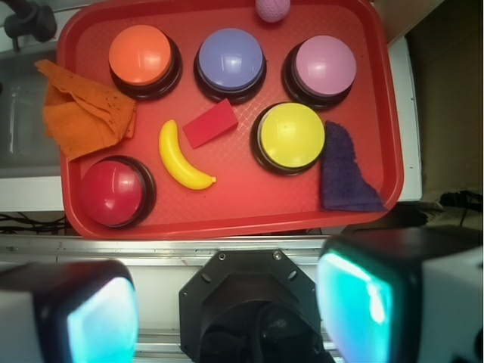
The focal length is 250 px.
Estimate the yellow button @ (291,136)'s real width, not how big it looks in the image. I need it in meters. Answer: 0.076
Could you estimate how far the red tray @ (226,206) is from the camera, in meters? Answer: 0.308
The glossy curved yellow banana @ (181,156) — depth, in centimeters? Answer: 28.8
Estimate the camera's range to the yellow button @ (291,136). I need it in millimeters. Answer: 279
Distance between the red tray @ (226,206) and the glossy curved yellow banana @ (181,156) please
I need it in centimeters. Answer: 8.1
